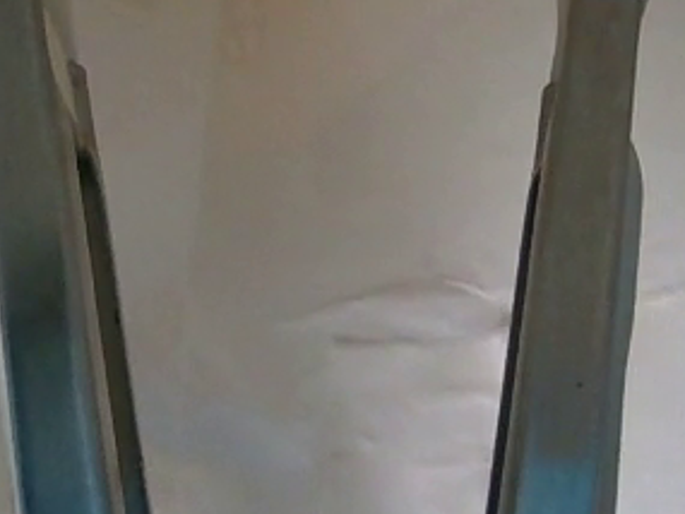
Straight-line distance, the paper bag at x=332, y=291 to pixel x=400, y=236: 3 cm.
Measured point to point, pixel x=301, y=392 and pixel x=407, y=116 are 9 cm apart.
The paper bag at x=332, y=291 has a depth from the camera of 29 cm.
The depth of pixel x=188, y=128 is 31 cm.
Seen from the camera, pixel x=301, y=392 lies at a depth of 29 cm.
